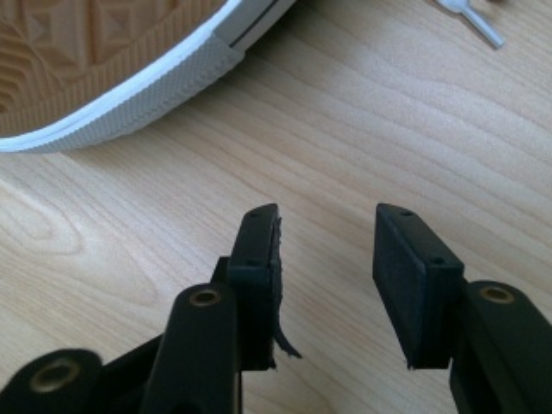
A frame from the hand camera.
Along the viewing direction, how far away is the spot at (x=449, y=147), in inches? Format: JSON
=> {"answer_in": 5.3}
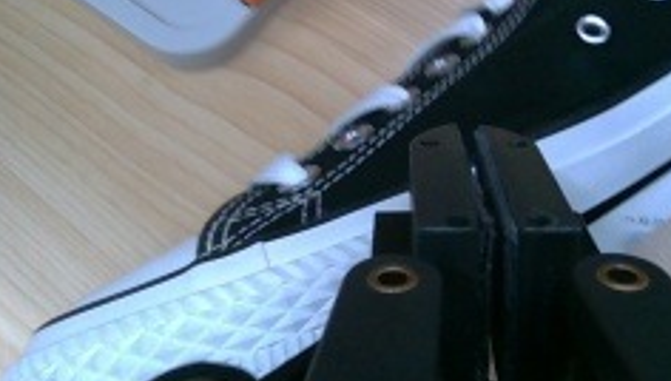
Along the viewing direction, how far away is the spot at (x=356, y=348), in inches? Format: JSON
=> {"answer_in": 2.4}
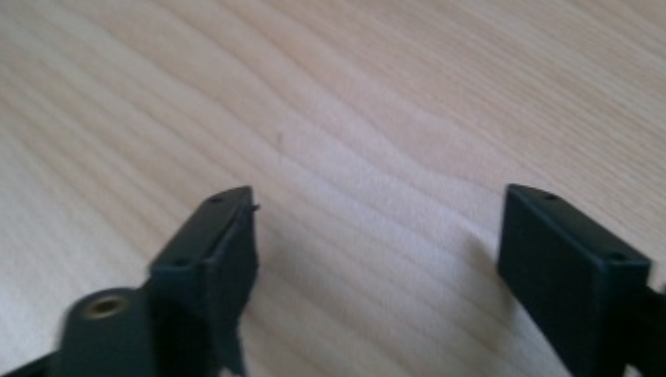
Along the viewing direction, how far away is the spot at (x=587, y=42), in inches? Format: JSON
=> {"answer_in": 5.6}
